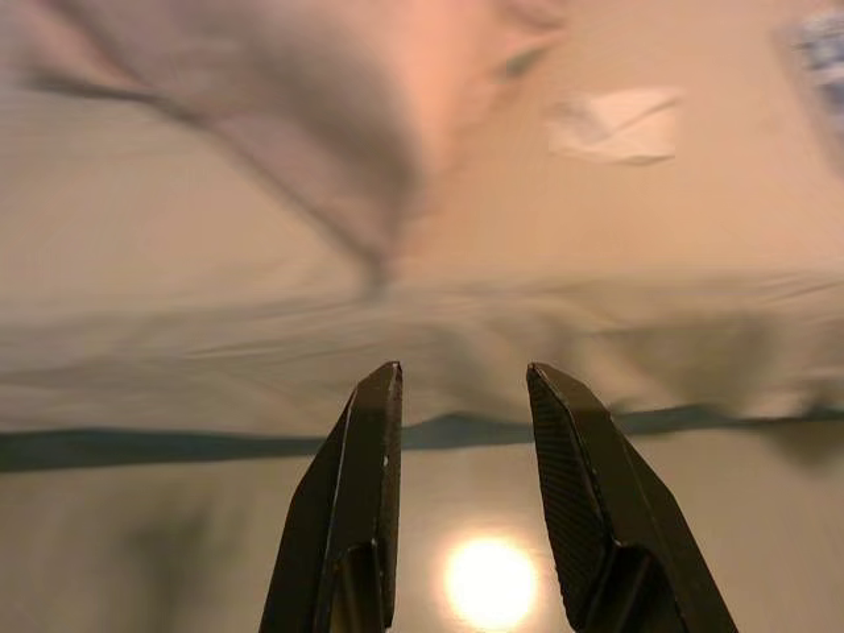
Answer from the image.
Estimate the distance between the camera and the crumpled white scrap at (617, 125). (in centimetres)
44.4 cm
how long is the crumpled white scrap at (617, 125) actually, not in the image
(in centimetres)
11.2 cm
